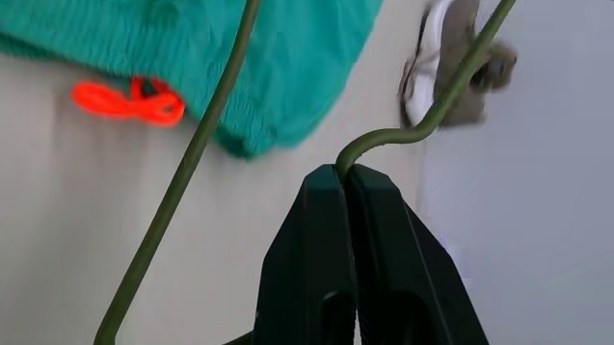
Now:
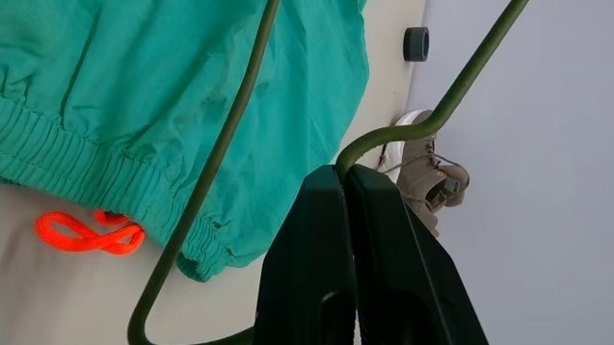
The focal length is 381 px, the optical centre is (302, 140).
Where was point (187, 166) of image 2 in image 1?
[215, 34]
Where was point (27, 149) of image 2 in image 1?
[42, 8]
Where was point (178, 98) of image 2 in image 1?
out of view
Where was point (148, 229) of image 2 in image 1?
[188, 97]
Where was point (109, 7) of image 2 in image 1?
out of view
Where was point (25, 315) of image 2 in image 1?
[86, 188]
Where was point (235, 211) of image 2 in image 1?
[273, 91]
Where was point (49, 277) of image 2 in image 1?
[100, 153]
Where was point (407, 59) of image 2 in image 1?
out of view
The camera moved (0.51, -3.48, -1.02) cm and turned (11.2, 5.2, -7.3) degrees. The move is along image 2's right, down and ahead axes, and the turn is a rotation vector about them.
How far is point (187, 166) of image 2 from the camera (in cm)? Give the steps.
In image 1: (215, 34)
Lens distortion: small
With the camera's turn undone = (215, 34) rotated by (-11.2, -5.2, 7.3) degrees = (191, 97)
Shift in y = 97 - 166 = -69 px
Pixels from centre = 97 - 140 = -43 px
Depth = (focal length * move down - pixels from centre * move ahead) / shift = (381 * (-3.48) - (-43) * (-1.02)) / (-69) = (-1325.88 - 43.86) / (-69) = -1369.74 / (-69) = 19.9 cm
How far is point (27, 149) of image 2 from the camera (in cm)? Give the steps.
In image 1: (42, 8)
Lens distortion: small
With the camera's turn undone = (42, 8) rotated by (-11.2, -5.2, 7.3) degrees = (20, 47)
Shift in y = 47 - 149 = -102 px
Pixels from centre = 47 - 140 = -93 px
Depth = (focal length * move down - pixels from centre * move ahead) / shift = (381 * (-3.48) - (-93) * (-1.02)) / (-102) = (-1325.88 - 94.86) / (-102) = -1420.74 / (-102) = 13.9 cm
